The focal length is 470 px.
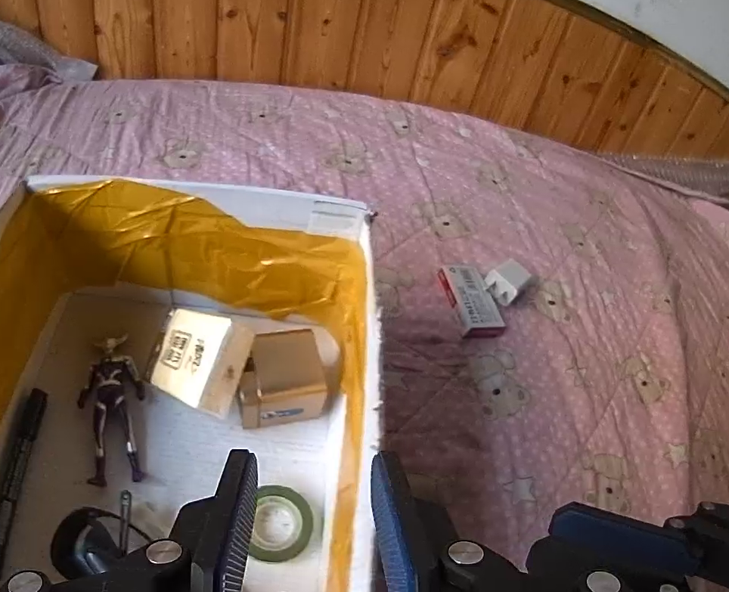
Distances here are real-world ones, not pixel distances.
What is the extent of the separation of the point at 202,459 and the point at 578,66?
670 millimetres

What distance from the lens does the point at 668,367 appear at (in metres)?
0.397

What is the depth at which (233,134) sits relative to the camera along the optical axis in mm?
493

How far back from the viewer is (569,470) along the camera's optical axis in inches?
12.46

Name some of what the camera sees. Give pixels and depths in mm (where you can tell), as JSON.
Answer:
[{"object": "pink bed", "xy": [581, 221], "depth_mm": 534}, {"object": "black marker", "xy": [17, 478], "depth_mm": 212}, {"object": "small packet", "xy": [471, 300], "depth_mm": 382}, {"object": "open white box", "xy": [361, 334]}, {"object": "figurine", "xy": [112, 395], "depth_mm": 264}, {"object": "tape roll", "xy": [282, 523], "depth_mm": 249}]

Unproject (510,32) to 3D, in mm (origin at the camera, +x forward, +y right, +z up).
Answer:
(537, 203, 356)

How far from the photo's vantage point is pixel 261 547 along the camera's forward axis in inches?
9.16

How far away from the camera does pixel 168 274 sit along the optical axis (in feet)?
1.005

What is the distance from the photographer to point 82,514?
20.0 cm

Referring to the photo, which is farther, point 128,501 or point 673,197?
point 673,197

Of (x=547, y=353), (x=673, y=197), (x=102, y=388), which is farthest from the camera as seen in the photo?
(x=673, y=197)

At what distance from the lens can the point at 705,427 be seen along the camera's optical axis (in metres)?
0.377

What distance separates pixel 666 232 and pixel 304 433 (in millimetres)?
601

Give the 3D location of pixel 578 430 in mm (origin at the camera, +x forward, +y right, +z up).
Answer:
(342, 177, -104)

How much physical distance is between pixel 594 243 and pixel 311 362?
406 millimetres

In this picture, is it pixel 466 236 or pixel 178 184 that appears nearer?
pixel 178 184

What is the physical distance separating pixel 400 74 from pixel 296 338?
0.466 meters

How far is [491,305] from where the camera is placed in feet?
1.264
